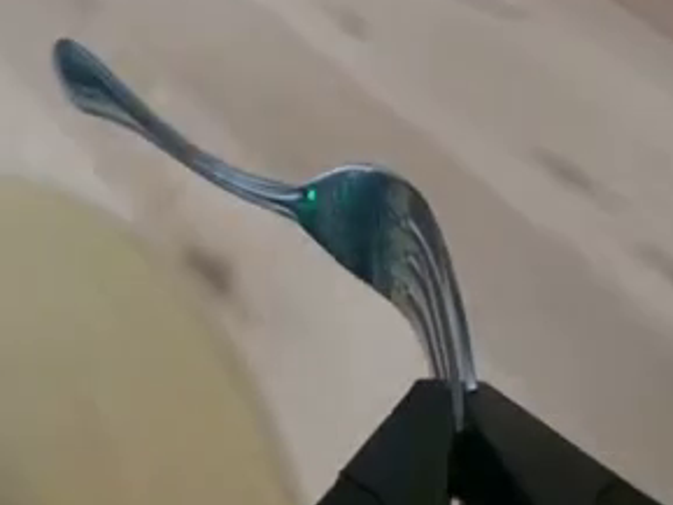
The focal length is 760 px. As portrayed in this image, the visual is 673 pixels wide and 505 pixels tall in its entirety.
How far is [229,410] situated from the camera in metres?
0.25

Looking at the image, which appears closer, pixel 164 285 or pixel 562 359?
pixel 562 359

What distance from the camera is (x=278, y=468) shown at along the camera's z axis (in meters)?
0.24

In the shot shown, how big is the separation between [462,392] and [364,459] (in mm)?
26

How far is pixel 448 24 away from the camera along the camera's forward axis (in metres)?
0.23

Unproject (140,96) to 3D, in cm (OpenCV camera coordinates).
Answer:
(-7.3, -5.8, 28.9)

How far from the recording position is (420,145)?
23.3 centimetres

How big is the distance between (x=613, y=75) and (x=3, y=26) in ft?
0.84

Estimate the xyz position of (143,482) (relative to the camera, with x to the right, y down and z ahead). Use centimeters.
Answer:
(-6.7, 8.0, 26.2)

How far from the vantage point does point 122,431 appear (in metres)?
0.27

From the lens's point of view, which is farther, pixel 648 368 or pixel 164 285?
pixel 164 285

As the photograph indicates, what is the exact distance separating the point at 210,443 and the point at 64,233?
0.10m

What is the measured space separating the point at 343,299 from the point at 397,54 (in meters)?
0.08

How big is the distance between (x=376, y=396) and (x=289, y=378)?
31 mm

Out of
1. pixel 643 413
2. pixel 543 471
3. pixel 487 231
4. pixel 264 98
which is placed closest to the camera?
pixel 543 471

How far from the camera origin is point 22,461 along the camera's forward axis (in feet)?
0.95

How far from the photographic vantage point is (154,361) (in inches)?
10.51

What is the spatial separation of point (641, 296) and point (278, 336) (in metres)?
0.11

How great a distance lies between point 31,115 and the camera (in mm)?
316

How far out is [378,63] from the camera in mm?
244

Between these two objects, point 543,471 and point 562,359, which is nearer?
point 543,471

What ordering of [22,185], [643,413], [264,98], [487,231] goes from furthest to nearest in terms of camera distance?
[22,185] → [264,98] → [487,231] → [643,413]

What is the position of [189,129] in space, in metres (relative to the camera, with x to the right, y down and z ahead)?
(-0.052, -0.044, 0.276)
